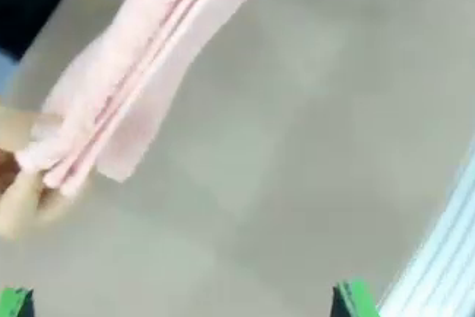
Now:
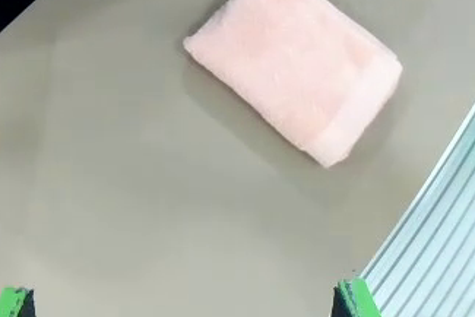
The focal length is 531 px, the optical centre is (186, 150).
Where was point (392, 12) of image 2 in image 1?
out of view
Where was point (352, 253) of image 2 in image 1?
[380, 266]
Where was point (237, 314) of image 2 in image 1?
out of view
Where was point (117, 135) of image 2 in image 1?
[123, 186]
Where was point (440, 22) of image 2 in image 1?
out of view
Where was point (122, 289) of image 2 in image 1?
out of view
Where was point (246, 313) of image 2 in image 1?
out of view
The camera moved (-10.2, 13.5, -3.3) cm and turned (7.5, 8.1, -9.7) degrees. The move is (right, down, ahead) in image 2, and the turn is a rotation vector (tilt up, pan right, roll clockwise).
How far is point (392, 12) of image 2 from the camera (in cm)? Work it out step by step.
In image 1: out of view, so can't triangulate
Estimated depth ≈ 79.2 cm
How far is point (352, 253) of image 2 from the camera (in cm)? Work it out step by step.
In image 1: (380, 266)
Lens distortion: too large to triangulate
Estimated depth ≈ 69.9 cm
